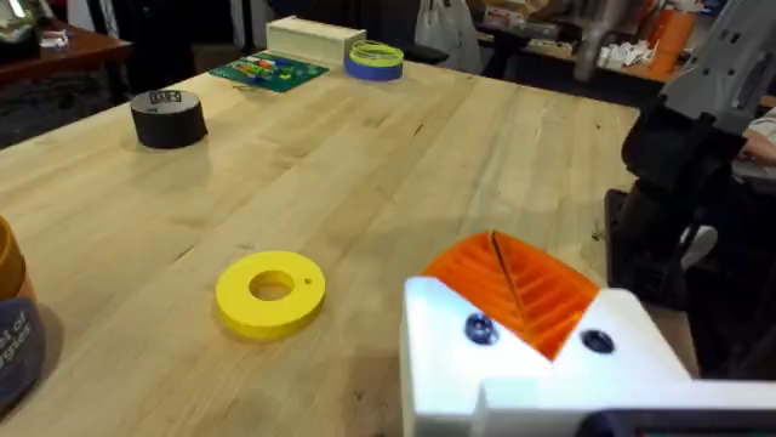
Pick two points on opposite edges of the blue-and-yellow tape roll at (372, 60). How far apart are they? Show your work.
Actual size ≈ 10.9 cm
Opposite edges: (346, 57), (401, 64)
Apparent size = √((401 − 346)² + (64 − 57)²) = 55 px
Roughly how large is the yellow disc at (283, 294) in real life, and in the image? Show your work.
Actual size ≈ 8.5 cm
Opposite edges: (216, 294), (323, 294)
Apparent size = 323 − 216 = 107 px
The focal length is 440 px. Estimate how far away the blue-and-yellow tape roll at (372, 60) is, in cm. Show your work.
Depth = focal length × actual size ÷ apparent size = 440 × 10.9 ÷ 55 = 87.2 cm
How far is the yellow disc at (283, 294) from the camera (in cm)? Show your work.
Depth = focal length × actual size ÷ apparent size = 440 × 8.5 ÷ 107 = 35.0 cm
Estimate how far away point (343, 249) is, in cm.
43.9
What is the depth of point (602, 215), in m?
0.533
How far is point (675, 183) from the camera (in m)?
0.385
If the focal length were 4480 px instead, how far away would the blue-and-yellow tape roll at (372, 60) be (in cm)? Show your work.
Depth = focal length × actual size ÷ apparent size = 4480 × 10.9 ÷ 55 = 887.9 cm
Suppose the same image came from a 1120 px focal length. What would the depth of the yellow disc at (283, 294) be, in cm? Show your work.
Depth = focal length × actual size ÷ apparent size = 1120 × 8.5 ÷ 107 = 89.0 cm
